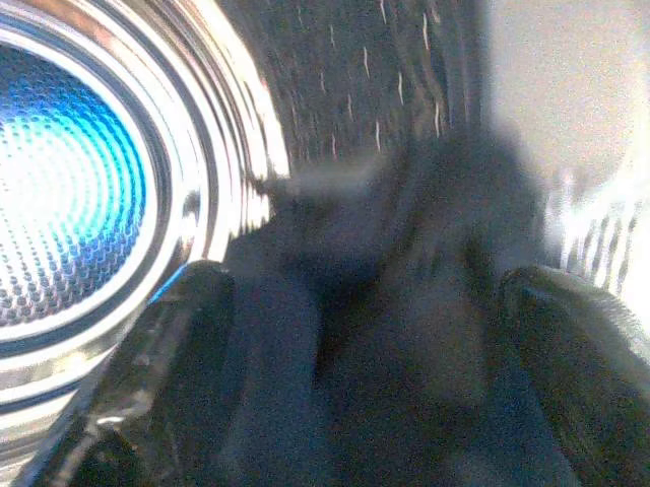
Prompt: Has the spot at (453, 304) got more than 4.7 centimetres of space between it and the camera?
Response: yep

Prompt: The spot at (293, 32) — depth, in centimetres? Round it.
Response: 41 centimetres from the camera.

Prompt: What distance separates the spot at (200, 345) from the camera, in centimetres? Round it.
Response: 7 centimetres.

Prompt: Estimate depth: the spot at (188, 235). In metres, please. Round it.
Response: 0.50 metres, roughly.

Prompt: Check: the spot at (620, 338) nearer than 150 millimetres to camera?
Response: yep

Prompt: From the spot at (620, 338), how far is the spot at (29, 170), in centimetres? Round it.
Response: Close to 55 centimetres.

